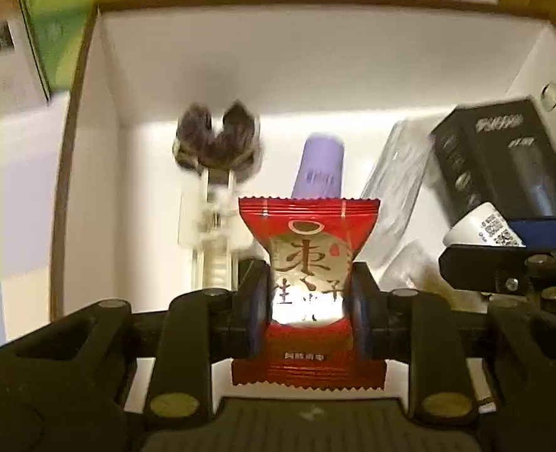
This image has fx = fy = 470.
Q1. how far away is the spot at (x=231, y=344) from the camera in this shot
No need to be exact. Don't use digits.
A1. ten centimetres

Q2. Can you tell if the spot at (x=167, y=109) is more than 59 centimetres away from the camera? (Y/N)
A2. N

Q3. the depth at the spot at (x=87, y=326)? No need to be exact. Don't use digits.
A3. nine centimetres

Q4. Estimate how far from the lens the spot at (x=513, y=131) is. No need to be exact. Don't use digits.
A4. twenty-eight centimetres

Q5. How much distance separates the camera from the spot at (x=44, y=93)? No need to be exact. Don't use digits.
A5. thirty-three centimetres

